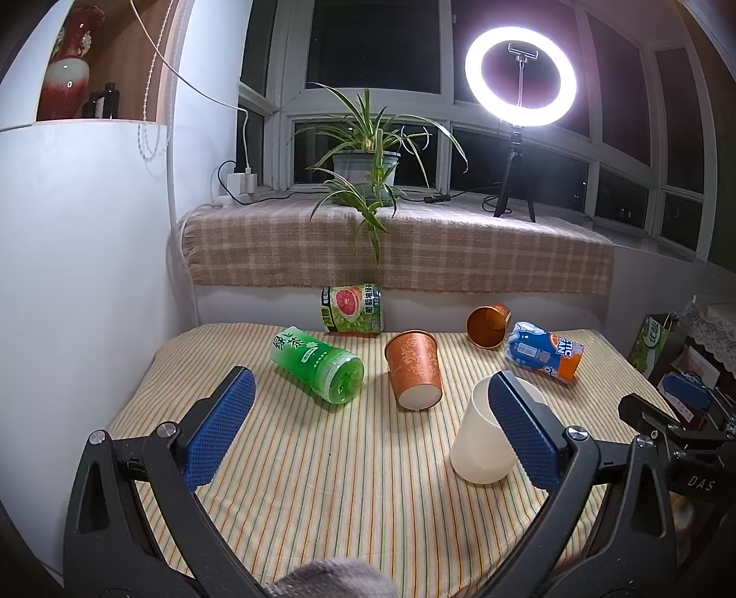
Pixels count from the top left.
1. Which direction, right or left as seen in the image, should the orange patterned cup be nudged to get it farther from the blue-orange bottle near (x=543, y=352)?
Left
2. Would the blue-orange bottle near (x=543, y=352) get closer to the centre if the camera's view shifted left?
No
